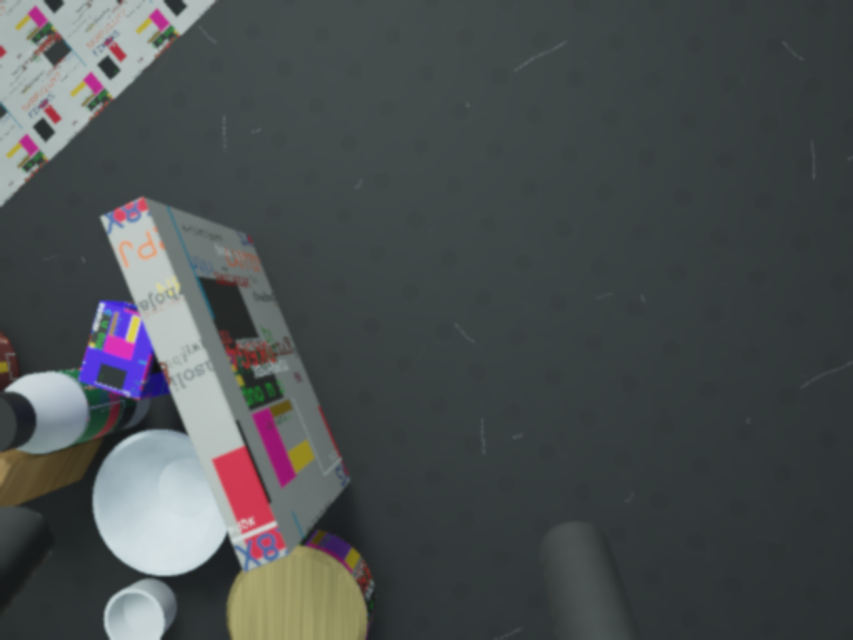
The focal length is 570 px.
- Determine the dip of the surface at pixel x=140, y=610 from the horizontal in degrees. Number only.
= 0
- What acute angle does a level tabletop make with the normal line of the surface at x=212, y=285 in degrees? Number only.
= 0
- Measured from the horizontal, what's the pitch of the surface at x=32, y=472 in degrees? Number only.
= 90
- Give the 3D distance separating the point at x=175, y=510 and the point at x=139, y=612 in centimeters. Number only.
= 7.1
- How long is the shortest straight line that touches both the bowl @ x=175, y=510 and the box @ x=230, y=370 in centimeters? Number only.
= 3.7
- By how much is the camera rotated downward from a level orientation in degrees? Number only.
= 85
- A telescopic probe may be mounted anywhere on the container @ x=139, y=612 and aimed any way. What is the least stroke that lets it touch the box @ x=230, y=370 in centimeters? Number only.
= 11.9
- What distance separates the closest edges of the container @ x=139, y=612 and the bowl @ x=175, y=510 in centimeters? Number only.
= 2.5
